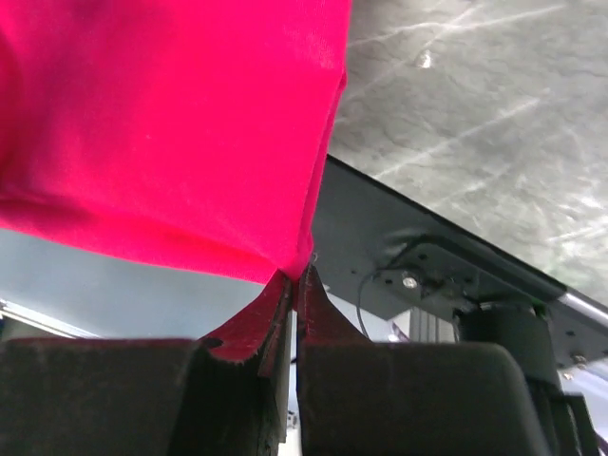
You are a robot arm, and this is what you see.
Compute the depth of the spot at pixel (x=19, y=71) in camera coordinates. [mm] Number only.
184
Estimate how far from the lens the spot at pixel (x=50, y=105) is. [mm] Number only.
189
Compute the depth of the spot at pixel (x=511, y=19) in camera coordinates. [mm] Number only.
154
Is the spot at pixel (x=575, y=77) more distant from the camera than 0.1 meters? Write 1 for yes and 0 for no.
1
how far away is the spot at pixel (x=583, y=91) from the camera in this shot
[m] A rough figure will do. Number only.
0.17
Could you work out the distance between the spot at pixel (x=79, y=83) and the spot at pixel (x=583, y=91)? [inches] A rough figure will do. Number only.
9
